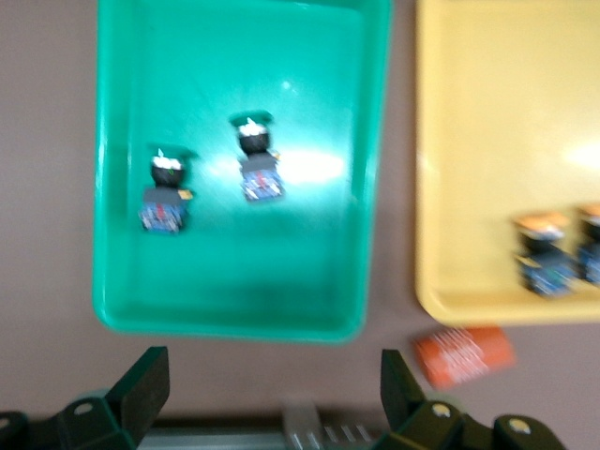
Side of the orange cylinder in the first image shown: right.
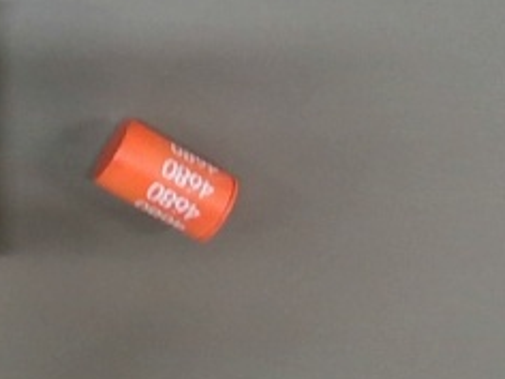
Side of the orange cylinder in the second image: left.
